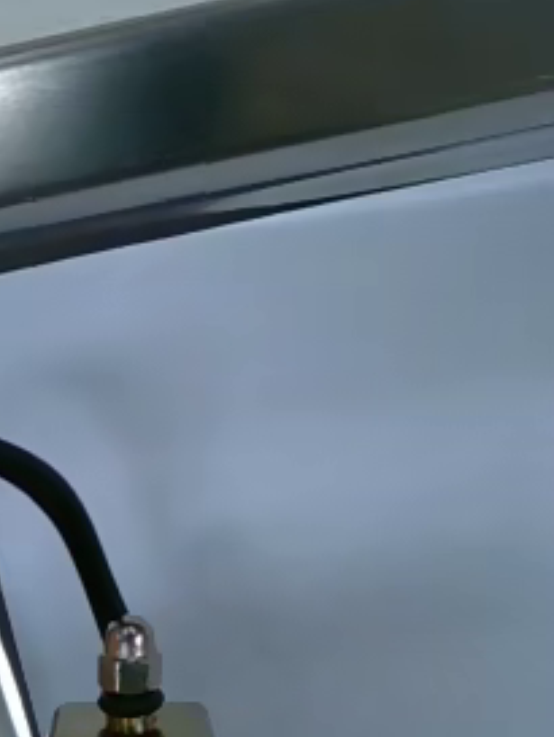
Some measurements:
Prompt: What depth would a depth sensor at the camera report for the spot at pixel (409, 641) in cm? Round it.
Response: ~13 cm

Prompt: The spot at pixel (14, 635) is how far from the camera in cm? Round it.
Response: ~12 cm

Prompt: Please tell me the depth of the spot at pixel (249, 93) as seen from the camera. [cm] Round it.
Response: ~9 cm

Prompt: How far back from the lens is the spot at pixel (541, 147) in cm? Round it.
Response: ~12 cm

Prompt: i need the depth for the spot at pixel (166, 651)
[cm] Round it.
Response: ~13 cm

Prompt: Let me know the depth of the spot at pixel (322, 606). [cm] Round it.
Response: ~13 cm

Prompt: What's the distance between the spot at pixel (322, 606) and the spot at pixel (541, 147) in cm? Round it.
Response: ~6 cm

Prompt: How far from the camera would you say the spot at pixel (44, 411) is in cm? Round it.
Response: ~12 cm

